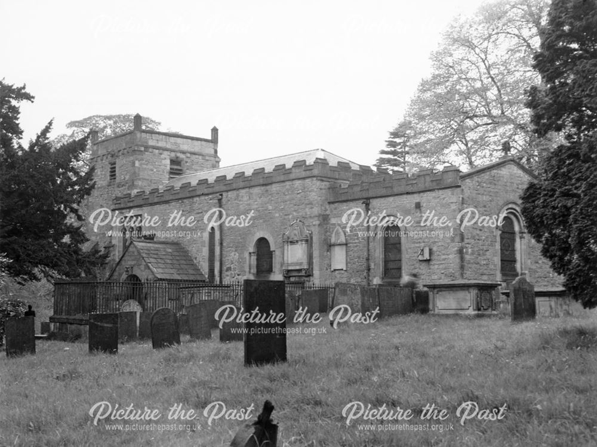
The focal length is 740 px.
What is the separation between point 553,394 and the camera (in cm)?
762

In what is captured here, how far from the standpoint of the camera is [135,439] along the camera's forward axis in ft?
24.8

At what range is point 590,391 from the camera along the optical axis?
7.71 m

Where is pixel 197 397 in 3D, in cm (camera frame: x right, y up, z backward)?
(-121, -208, -887)

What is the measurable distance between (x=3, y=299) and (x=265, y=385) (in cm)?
1107

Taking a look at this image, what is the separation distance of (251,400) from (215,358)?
3.26 m

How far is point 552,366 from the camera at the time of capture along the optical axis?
895 cm

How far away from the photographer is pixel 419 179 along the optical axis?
75.9 feet

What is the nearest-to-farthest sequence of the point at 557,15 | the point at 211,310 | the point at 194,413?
the point at 194,413, the point at 557,15, the point at 211,310

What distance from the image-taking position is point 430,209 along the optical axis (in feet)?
74.9

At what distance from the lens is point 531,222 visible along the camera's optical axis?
38.8 feet

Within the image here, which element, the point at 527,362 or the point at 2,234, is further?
the point at 2,234

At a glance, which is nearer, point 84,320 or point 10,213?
point 84,320

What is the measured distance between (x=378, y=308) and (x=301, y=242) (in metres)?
7.91

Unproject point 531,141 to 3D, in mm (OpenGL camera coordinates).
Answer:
(8885, 3117, -28203)

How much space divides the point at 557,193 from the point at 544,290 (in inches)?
225

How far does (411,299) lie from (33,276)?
40.7 ft

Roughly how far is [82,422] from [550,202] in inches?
296

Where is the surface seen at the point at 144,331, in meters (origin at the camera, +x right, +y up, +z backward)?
(-3.55, -2.49, -17.03)

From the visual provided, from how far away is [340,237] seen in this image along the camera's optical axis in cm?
2534

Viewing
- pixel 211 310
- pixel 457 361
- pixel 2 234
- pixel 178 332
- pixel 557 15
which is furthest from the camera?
pixel 2 234

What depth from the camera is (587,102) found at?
11180 mm

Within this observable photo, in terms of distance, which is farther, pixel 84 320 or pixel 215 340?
pixel 84 320
